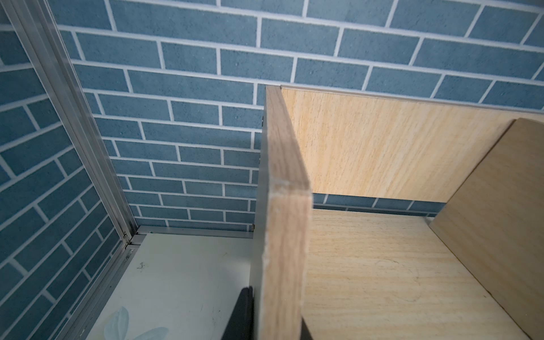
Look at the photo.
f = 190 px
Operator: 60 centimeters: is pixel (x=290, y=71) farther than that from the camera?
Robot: No.
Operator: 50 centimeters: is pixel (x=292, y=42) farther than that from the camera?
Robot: No.
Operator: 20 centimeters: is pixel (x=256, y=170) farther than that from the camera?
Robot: Yes.
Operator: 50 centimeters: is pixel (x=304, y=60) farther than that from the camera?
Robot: No.
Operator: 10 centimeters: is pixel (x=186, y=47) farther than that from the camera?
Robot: Yes.
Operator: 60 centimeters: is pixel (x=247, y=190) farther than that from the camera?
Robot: No.
